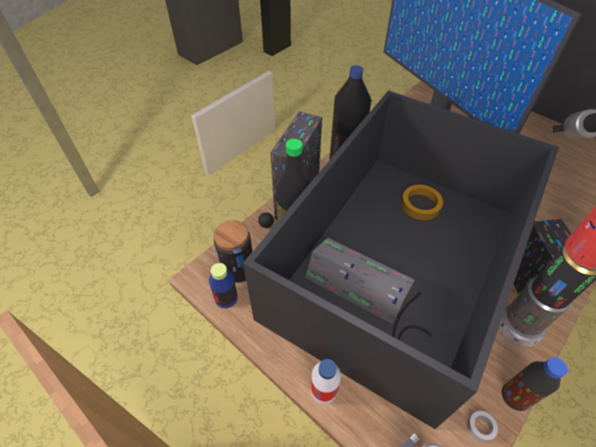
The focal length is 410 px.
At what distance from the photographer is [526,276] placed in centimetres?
87.3

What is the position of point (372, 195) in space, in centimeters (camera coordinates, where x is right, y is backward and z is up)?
(19.7, -108.9, 7.4)

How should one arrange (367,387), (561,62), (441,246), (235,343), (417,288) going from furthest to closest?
(561,62), (441,246), (417,288), (235,343), (367,387)

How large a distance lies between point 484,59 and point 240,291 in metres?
0.786

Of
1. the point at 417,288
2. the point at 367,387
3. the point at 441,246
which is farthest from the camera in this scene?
the point at 441,246

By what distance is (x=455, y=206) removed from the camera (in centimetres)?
106.5

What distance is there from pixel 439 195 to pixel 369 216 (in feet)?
0.626

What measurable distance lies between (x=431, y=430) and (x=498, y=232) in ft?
1.677

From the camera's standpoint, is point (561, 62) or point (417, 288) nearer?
point (417, 288)

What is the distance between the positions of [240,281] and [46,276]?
1537 millimetres

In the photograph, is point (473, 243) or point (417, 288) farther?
point (473, 243)

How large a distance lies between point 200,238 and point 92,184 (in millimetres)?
709

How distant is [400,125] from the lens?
1052 millimetres

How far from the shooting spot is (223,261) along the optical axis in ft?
2.815

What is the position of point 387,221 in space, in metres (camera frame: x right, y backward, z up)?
(0.224, -1.034, 0.005)

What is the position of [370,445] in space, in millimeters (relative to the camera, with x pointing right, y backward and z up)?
(127, -720, -390)

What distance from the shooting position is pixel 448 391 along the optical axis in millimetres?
610

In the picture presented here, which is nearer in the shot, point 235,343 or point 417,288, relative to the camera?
point 235,343

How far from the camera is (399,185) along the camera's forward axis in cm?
111.2

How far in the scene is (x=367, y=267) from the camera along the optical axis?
2.805 ft

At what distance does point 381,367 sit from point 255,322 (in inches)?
11.60

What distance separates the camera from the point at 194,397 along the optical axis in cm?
164.1

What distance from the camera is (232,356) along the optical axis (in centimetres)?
174.6
